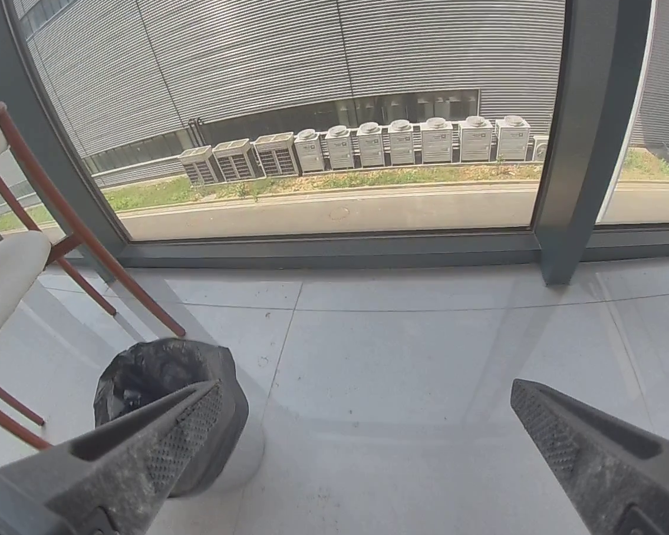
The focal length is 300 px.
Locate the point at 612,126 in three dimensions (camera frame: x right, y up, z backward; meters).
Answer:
(0.472, 0.233, -0.360)

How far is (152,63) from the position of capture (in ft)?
1.946

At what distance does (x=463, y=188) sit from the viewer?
71.2 centimetres

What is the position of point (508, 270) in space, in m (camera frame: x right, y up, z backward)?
(0.456, -0.015, -0.730)

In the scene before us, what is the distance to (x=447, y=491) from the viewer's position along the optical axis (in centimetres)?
44.6

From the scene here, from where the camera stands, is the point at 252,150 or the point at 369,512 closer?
the point at 369,512

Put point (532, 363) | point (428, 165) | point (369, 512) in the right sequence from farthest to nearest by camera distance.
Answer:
point (428, 165) > point (532, 363) > point (369, 512)

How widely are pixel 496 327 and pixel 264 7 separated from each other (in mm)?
842

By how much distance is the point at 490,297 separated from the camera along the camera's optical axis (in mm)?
692

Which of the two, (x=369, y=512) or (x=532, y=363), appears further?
(x=532, y=363)

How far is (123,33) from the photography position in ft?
1.772

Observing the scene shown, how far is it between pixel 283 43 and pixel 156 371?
66.4 centimetres

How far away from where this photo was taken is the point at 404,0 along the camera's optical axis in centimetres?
42.7

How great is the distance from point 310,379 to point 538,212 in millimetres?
700

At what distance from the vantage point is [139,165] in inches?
33.18

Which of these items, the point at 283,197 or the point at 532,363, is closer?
the point at 532,363

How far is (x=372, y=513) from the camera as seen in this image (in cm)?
45.1

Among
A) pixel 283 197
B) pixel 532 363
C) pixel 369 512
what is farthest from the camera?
pixel 283 197

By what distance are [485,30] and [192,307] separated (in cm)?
100.9

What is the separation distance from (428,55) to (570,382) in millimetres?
724

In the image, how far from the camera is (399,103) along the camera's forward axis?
587 millimetres

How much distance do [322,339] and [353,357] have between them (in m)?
0.093

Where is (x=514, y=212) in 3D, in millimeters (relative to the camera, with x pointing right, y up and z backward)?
(483, 143, -728)
